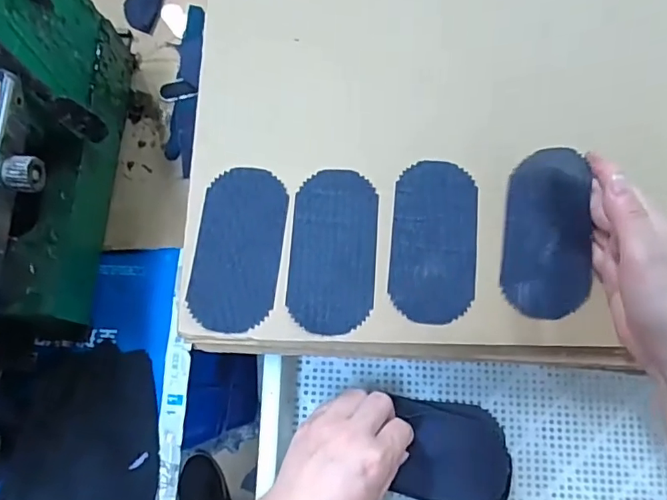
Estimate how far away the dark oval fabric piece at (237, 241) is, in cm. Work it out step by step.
Edges: (253, 168), (223, 333)
Physical span ~ 13.4 cm
Span in pixels = sqrt((253 - 223)**2 + (333 - 168)**2) = 168 px
Focal length ~ 520 px
Depth = focal length * physical span / span in pixels = 520 * 13.4 / 168 = 41.5 cm
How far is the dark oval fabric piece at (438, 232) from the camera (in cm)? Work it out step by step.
Edges: (440, 161), (428, 324)
Physical span ~ 13.1 cm
Span in pixels = sqrt((440 - 428)**2 + (324 - 161)**2) = 163 px
Depth = focal length * physical span / span in pixels = 520 * 13.1 / 163 = 41.8 cm
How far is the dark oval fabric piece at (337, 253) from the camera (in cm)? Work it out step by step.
Edges: (336, 170), (327, 335)
Physical span ~ 13.2 cm
Span in pixels = sqrt((336 - 327)**2 + (335 - 170)**2) = 165 px
Depth = focal length * physical span / span in pixels = 520 * 13.2 / 165 = 41.6 cm
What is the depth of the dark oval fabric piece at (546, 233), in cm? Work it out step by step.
Edges: (548, 148), (545, 319)
Physical span ~ 13.4 cm
Span in pixels = sqrt((548 - 545)**2 + (319 - 148)**2) = 171 px
Depth = focal length * physical span / span in pixels = 520 * 13.4 / 171 = 40.7 cm
